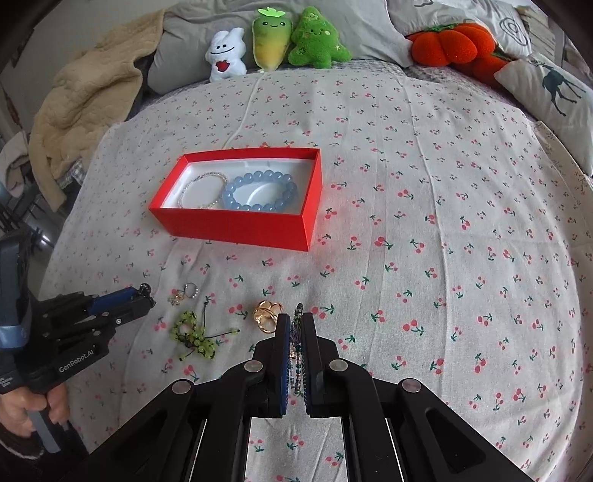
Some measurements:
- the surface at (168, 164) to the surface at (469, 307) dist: 46.6 cm
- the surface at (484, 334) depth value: 14.8 cm
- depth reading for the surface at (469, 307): 16.6 cm
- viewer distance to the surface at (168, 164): 35.1 cm
